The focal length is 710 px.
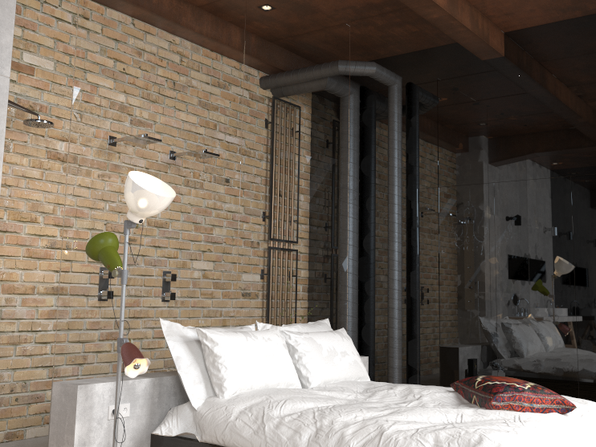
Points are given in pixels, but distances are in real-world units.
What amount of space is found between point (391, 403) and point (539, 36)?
3705 mm

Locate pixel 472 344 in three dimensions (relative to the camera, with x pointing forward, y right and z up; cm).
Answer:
(627, 153, -106)

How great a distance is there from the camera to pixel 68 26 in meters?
5.13

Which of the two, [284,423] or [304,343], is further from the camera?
[304,343]

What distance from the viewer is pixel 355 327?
6783mm

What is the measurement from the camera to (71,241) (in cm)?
384

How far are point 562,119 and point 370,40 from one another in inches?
73.9

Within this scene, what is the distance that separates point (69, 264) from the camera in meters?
3.82

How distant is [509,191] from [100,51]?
3738 mm

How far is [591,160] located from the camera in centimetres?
581

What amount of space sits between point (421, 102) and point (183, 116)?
2.98 m

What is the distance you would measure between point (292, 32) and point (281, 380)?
9.13 feet

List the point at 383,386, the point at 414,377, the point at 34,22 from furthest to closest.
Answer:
the point at 414,377 > the point at 34,22 > the point at 383,386

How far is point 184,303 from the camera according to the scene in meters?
4.49

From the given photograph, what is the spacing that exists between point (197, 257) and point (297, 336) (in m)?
0.82

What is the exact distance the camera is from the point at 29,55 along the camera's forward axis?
4858 mm

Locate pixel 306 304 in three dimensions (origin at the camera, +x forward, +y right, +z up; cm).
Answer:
(554, 7, -63)

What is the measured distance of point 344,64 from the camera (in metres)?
6.17

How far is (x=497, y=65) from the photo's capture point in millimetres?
6364

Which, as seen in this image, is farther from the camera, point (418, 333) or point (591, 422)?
point (418, 333)

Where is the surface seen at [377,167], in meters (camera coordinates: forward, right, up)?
(7.01, 0.79, 0.56)

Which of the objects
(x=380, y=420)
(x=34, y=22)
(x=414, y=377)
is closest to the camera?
(x=380, y=420)

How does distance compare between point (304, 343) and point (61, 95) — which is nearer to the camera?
point (304, 343)
